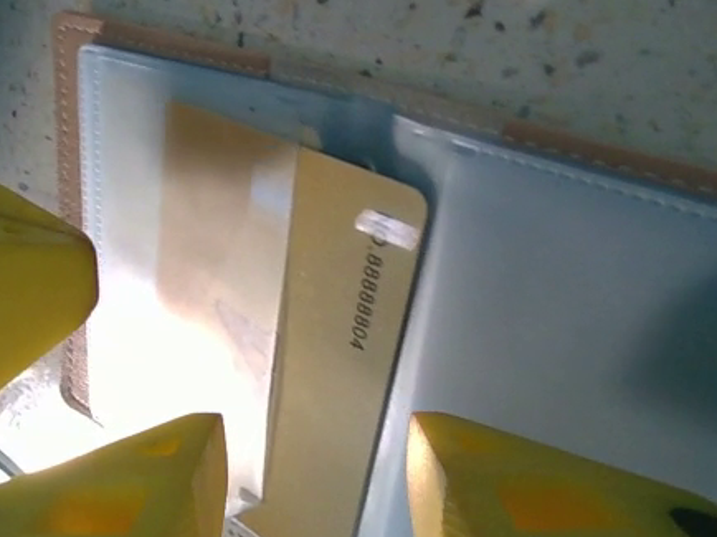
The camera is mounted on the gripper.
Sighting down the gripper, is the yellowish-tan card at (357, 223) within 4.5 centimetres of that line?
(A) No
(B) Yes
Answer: B
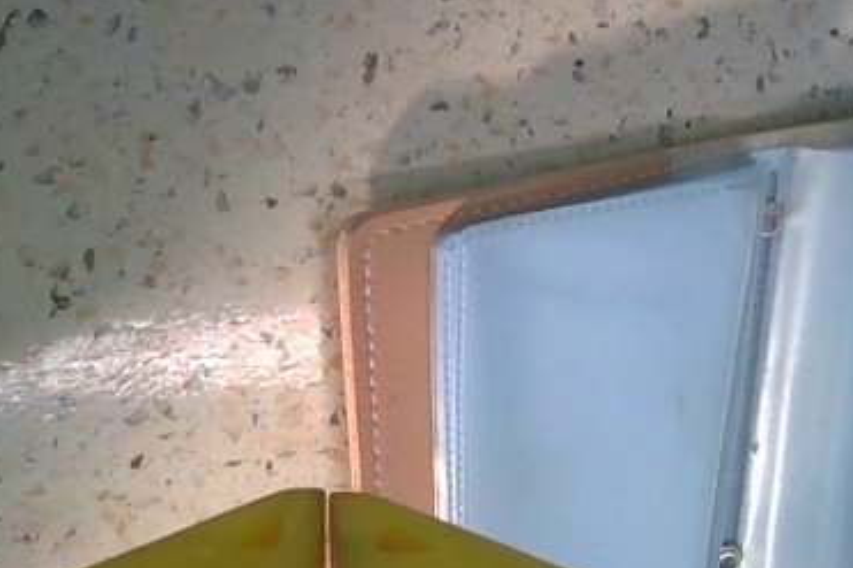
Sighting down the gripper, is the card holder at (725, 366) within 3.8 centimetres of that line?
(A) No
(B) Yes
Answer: A
